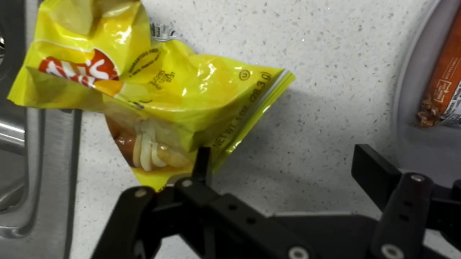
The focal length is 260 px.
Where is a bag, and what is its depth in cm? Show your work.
Pixel: (173, 86)
Edge pixels: (33, 40), (242, 140)
Apparent span = √((242 − 33)² + (140 − 40)²) = 232 px
Physical span ≈ 13.6 cm
Depth = focal length × physical span ÷ apparent span = 260 × 13.6 ÷ 232 = 15.2 cm
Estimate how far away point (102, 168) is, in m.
0.242
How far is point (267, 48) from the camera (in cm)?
19.1
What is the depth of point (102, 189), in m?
0.251
